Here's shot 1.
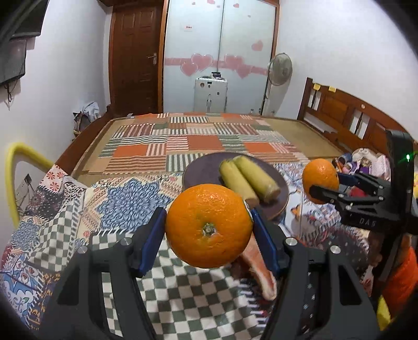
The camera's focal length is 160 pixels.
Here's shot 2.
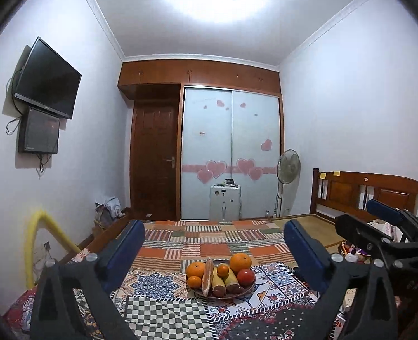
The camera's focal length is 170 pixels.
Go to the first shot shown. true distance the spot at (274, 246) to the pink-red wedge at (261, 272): 4.1 inches
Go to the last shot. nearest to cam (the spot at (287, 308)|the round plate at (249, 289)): the spot at (287, 308)
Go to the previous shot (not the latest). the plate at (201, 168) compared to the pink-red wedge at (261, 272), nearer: the pink-red wedge
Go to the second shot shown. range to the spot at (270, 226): 53.4 inches
